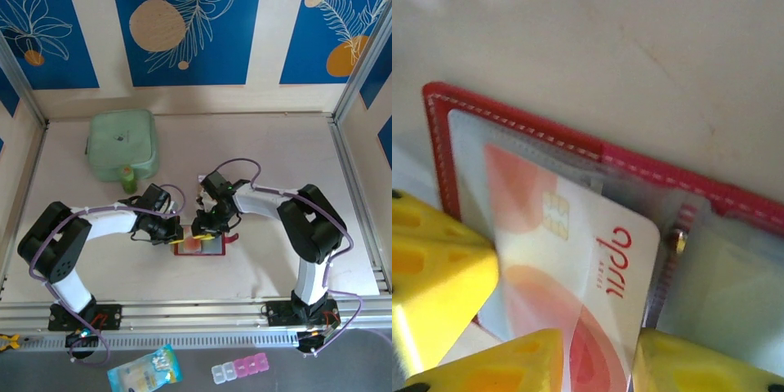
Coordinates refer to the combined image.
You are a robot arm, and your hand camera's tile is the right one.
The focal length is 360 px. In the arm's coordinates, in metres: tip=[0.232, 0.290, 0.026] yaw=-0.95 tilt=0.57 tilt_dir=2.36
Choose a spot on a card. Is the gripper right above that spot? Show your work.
Card: pixel (569, 256)
Spot straight below the gripper: (603, 339)
Offset right in the image ≈ -0.012 m
Offset up in the image ≈ 0.022 m
Image right, in the arm's axes = (cos(yaw), sin(yaw)) = (cos(-0.95), sin(-0.95)) = (0.582, -0.813)
Image up, in the arm's axes = (-sin(yaw), cos(yaw)) = (0.813, 0.582)
Move = offset right × image right + offset up × image up = -0.012 × (0.582, -0.813) + 0.022 × (0.813, 0.582) = (0.011, 0.023) m
New position = tip + move = (0.232, 0.290) + (0.011, 0.023) = (0.243, 0.313) m
Length of the move = √(0.011² + 0.023²) = 0.025 m
Lined up (within 0.02 m)? 0.025 ≥ 0.02, so no
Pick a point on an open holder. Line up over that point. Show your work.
Open holder: pixel (523, 123)
Spot straight below the gripper: (603, 339)
Offset right in the image ≈ -0.029 m
Offset up in the image ≈ 0.053 m
Image right, in the arm's axes = (cos(yaw), sin(yaw)) = (cos(-0.95), sin(-0.95)) = (0.582, -0.813)
Image up, in the arm's axes = (-sin(yaw), cos(yaw)) = (0.813, 0.582)
Move = offset right × image right + offset up × image up = -0.029 × (0.582, -0.813) + 0.053 × (0.813, 0.582) = (0.026, 0.054) m
New position = tip + move = (0.232, 0.290) + (0.026, 0.054) = (0.258, 0.344) m
Length of the move = √(0.026² + 0.054²) = 0.060 m
Already lined up (within 0.02 m)? 0.060 ≥ 0.02, so no
